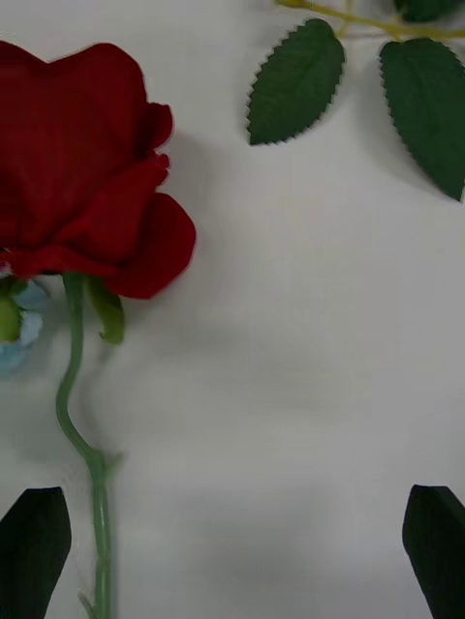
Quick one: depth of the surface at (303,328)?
Maybe 14.2 cm.

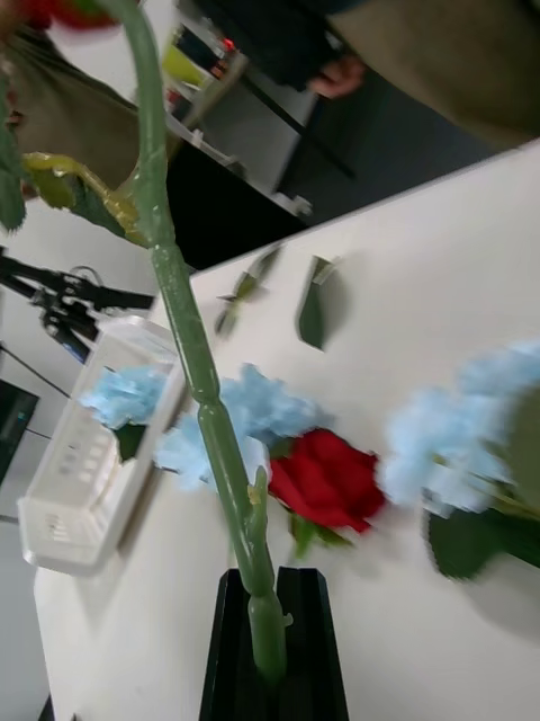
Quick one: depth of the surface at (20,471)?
Maybe 200.5 cm.

